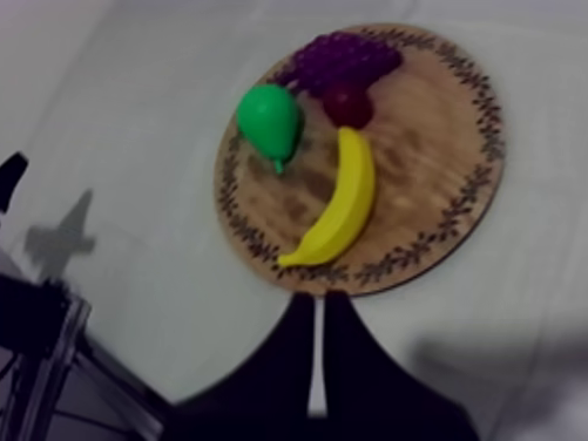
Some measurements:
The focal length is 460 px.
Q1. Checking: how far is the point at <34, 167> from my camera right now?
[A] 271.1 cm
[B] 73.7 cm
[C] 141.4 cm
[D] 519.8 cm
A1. B

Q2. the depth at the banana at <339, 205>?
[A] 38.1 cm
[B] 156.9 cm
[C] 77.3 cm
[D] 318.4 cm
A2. A

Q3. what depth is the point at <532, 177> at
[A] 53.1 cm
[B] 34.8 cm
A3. B

